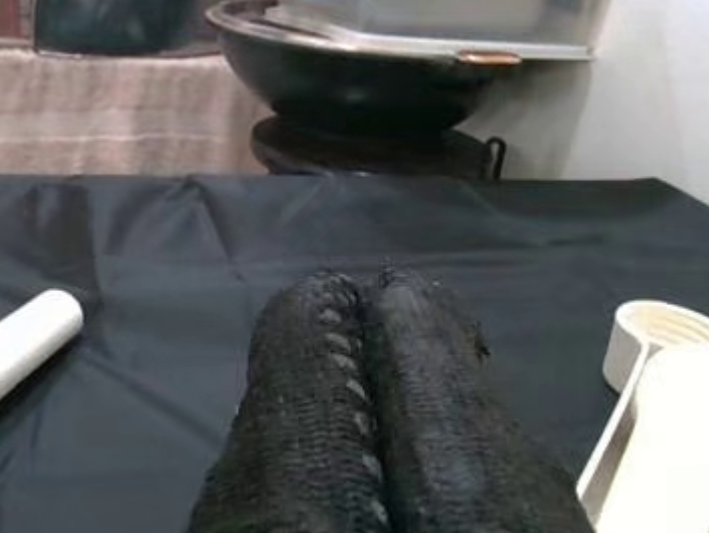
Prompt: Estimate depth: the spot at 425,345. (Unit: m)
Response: 0.078 m

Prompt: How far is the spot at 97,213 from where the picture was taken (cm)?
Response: 56.7 cm

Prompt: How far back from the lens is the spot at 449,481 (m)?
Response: 0.063 m

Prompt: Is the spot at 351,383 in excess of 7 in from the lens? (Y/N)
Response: N

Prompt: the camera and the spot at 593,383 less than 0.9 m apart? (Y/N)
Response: Y

